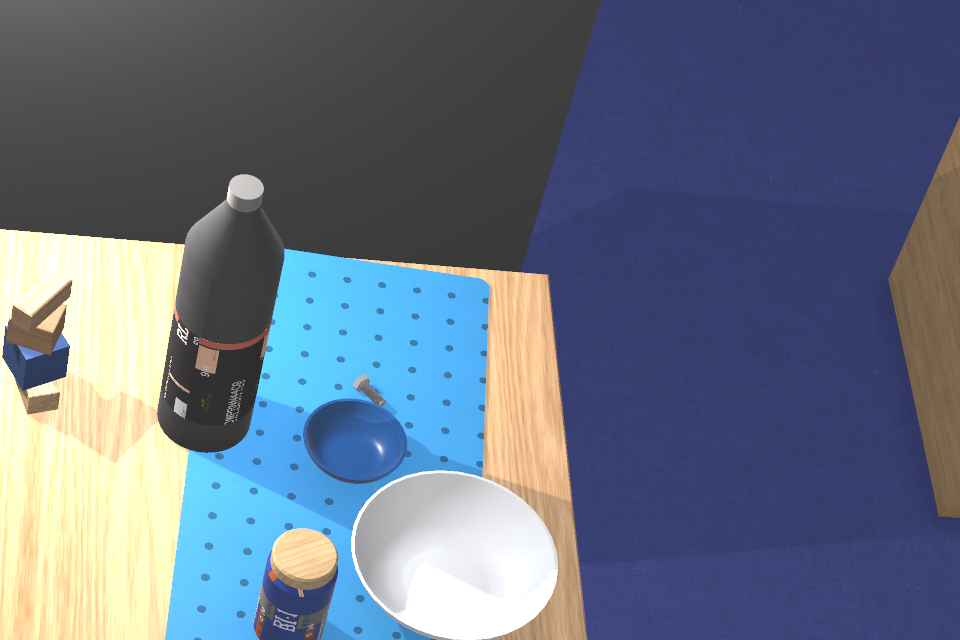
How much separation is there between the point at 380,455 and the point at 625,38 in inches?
65.89

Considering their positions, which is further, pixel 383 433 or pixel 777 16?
pixel 777 16

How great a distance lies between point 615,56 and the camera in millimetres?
4187

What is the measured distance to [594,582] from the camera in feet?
11.58

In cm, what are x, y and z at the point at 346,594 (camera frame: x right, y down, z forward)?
(-12.0, 24.7, 255.9)

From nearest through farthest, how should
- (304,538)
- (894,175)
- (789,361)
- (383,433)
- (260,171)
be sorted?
(304,538)
(383,433)
(260,171)
(789,361)
(894,175)

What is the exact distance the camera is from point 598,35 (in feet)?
13.82

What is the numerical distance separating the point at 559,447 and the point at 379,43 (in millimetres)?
440

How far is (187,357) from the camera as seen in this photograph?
2.55m

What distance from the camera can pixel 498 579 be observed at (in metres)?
2.60

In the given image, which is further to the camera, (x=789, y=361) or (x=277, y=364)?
(x=789, y=361)

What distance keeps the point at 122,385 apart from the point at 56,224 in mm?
356

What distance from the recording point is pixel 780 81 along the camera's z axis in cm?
422.0

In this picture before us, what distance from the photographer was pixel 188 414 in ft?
8.53

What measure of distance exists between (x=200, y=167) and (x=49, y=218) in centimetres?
17.5

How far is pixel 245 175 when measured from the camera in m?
2.45

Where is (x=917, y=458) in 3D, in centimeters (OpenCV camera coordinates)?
(58.1, 18.4, 377.1)
